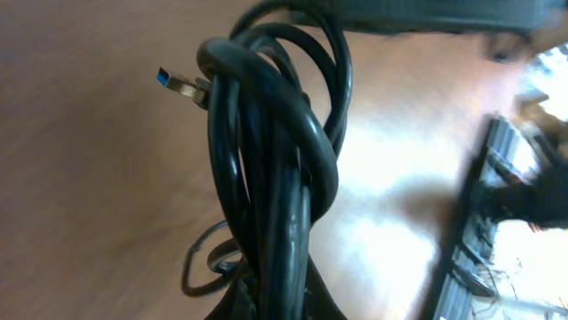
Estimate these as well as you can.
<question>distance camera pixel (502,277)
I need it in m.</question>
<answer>~0.473 metres</answer>
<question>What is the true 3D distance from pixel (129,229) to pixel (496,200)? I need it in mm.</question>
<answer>~510 millimetres</answer>
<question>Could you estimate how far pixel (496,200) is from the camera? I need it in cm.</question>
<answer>~45.1 centimetres</answer>
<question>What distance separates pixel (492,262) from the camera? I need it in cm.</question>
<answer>~46.6 centimetres</answer>
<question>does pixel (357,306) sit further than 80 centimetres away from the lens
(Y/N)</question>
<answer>N</answer>
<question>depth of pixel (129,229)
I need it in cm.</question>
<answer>~27.2 centimetres</answer>
